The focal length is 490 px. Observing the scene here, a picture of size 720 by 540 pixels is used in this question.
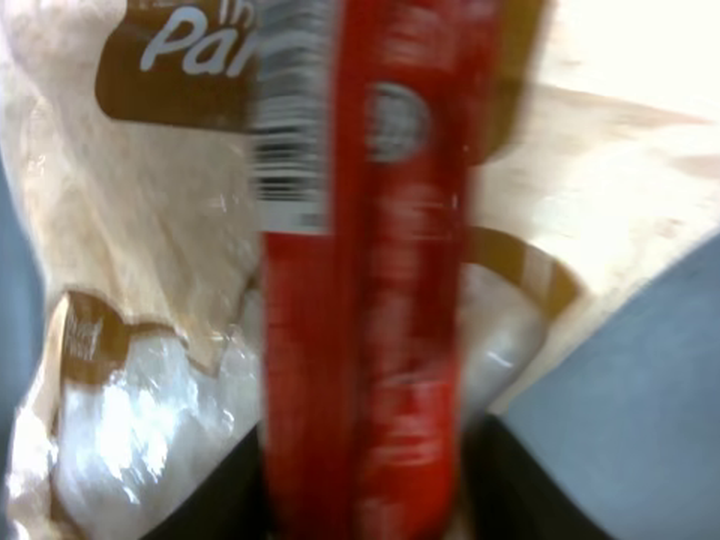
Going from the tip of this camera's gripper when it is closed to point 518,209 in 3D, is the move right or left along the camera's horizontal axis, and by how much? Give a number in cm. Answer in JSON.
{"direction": "right", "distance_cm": 2.8}

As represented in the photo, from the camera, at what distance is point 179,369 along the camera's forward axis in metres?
0.101

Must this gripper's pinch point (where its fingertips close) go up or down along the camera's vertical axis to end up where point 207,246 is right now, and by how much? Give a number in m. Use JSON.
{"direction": "up", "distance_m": 0.039}

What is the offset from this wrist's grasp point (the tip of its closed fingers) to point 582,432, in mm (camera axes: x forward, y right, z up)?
(13, 50, -3)

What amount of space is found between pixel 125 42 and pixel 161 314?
2.07 inches

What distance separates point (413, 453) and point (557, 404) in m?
0.052

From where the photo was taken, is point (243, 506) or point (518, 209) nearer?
point (243, 506)

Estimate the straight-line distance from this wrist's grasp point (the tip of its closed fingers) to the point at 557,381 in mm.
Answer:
46

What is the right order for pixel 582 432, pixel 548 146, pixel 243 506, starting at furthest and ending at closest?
pixel 582 432
pixel 548 146
pixel 243 506

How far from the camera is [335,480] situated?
6.9 cm

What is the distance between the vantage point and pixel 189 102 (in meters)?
0.092

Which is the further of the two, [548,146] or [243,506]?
[548,146]

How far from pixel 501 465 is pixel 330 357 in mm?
29

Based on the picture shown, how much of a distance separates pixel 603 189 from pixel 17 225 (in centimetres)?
12.2

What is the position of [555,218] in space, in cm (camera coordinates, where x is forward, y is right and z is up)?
(8.9, 3.6, 0.9)

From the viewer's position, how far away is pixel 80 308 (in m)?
0.102

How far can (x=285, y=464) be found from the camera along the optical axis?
70 mm

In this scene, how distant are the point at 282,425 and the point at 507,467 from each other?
3.3cm

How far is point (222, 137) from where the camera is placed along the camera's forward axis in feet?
0.303

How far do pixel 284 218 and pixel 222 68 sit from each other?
3.8 centimetres

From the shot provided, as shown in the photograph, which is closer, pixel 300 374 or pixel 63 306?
pixel 300 374

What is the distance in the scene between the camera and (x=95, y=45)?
0.092 meters

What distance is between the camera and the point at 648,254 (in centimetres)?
9.2

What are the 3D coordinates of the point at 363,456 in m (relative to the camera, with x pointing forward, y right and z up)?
(0.069, 0.001, -0.027)

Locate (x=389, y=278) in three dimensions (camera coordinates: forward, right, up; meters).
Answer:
(0.070, 0.004, -0.001)

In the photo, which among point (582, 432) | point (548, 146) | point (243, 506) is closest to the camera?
point (243, 506)

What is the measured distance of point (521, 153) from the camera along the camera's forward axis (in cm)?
8.5
